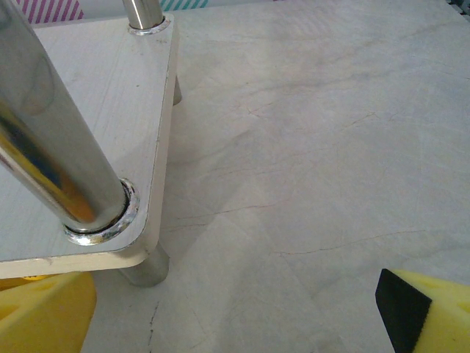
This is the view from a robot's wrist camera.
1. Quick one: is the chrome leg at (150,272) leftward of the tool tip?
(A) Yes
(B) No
A
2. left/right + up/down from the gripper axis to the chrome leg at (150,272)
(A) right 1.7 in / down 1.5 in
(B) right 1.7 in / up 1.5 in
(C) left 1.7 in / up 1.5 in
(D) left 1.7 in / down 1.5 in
D
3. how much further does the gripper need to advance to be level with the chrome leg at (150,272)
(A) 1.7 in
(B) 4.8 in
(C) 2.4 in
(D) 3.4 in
A
